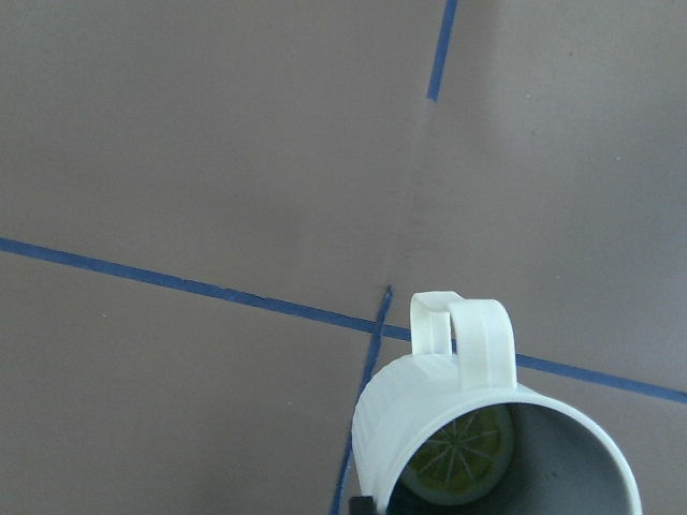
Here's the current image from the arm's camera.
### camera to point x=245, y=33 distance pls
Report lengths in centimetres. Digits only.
42.8

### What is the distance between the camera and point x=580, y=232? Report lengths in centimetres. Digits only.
45.2

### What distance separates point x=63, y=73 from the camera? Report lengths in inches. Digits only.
16.0

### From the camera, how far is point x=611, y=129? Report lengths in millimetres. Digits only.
463

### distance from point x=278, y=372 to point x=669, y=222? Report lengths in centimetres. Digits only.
38.2

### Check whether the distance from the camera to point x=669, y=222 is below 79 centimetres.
yes

